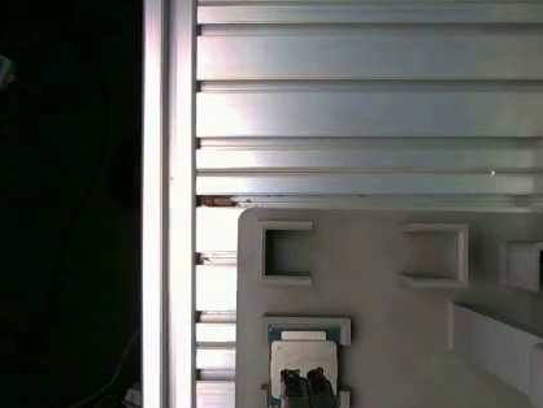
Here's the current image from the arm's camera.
- I want to know how far the ribbed silver table at pixel x=399, y=53 is from the pale silvery-grey cpu at pixel x=302, y=354. Measure in mm.
- roughly 213 mm
- The ribbed silver table at pixel x=399, y=53 or the spot at pixel x=127, y=76, which one's closer?
- the ribbed silver table at pixel x=399, y=53
- Tell me how far into the scene the plain light grey fixture plate at pixel x=399, y=318 sits, measured from the camera. Measure in mm.
- roughly 343 mm
- Find the depth of the pale silvery-grey cpu at pixel x=302, y=354. Measure in mm.
- roughly 329 mm
- So how far away from us is the spot at pixel x=431, y=205 in this picture, in mm?
- roughly 354 mm
- Give the depth of the spot at pixel x=296, y=250 relative to the camera. Measure in mm.
- roughly 348 mm
